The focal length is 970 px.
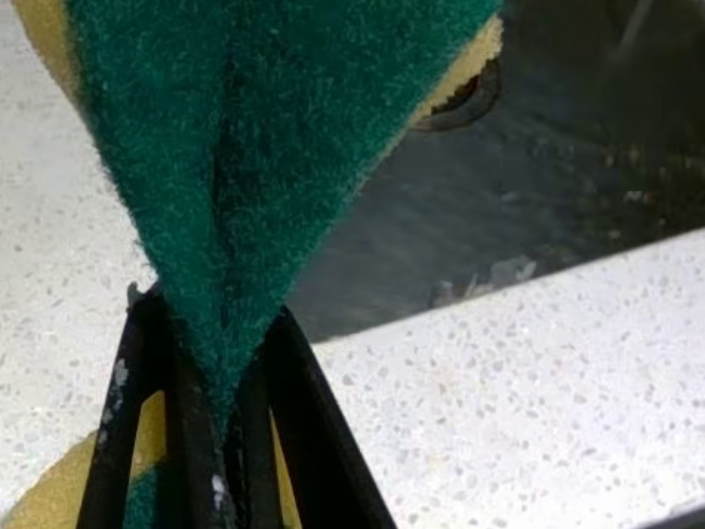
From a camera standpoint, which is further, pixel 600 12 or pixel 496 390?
pixel 600 12

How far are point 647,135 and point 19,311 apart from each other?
55.2 centimetres

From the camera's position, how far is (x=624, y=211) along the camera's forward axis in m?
0.737

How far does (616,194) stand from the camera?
74.4 cm

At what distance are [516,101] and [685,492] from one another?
1.521 feet

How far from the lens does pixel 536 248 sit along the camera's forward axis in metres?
0.702

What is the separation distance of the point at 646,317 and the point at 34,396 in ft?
0.755

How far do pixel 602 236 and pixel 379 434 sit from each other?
418 mm

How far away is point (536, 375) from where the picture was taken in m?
0.371

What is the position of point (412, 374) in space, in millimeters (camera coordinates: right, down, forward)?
(20, 41, 362)

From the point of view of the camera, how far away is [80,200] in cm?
38.2

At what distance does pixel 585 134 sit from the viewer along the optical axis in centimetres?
77.0

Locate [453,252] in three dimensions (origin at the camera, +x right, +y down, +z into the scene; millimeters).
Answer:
(64, -6, 689)

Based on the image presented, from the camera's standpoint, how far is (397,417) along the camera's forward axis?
0.352m

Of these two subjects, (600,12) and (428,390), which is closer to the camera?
(428,390)

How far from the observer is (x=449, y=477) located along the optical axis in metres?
0.343

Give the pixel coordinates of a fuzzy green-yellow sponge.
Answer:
[249, 79]

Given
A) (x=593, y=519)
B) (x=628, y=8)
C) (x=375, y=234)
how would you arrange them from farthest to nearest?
1. (x=628, y=8)
2. (x=375, y=234)
3. (x=593, y=519)
